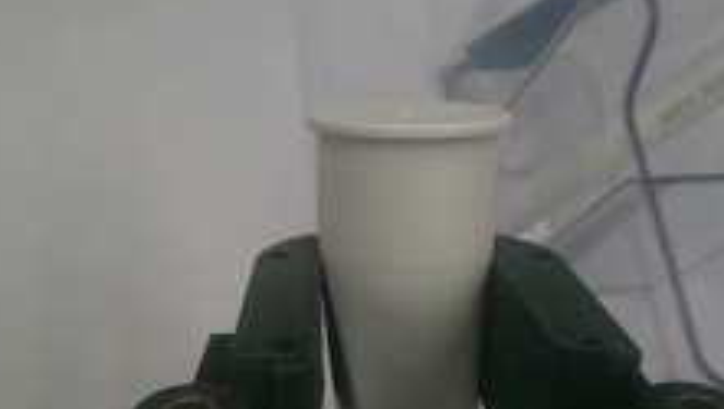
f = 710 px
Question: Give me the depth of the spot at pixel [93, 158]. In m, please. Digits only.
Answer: 0.208

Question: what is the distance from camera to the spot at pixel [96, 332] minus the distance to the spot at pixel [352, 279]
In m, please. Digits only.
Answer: 0.111

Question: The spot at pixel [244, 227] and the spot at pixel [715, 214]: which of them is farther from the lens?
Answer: spot at pixel [244, 227]

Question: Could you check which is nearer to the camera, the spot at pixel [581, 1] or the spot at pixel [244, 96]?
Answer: spot at pixel [581, 1]

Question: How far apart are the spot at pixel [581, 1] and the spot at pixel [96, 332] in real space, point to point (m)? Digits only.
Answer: 0.145

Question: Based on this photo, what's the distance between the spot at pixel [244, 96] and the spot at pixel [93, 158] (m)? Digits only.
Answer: 0.051

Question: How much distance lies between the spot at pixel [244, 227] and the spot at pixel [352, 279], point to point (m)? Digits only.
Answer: 0.137

